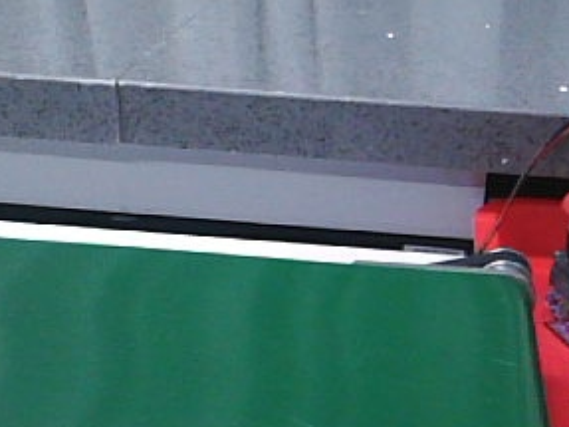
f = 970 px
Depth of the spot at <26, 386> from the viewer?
338 mm
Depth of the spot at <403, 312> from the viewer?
386 mm
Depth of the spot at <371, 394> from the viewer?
334 mm
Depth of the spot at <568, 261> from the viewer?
482 mm
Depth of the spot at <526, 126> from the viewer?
545 mm
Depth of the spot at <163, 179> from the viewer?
611 mm
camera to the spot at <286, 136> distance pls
571 mm
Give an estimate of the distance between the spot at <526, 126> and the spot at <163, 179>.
223 mm
